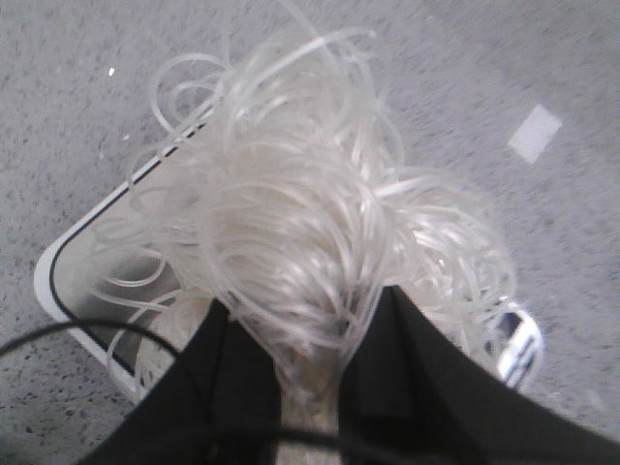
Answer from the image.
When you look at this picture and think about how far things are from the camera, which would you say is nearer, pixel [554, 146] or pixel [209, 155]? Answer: pixel [209, 155]
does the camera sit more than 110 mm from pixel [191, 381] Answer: No
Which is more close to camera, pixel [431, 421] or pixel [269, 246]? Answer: pixel [431, 421]
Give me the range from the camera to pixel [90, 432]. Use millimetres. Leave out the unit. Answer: 204
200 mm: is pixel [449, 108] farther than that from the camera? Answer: Yes
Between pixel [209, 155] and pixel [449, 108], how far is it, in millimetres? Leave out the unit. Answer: 214
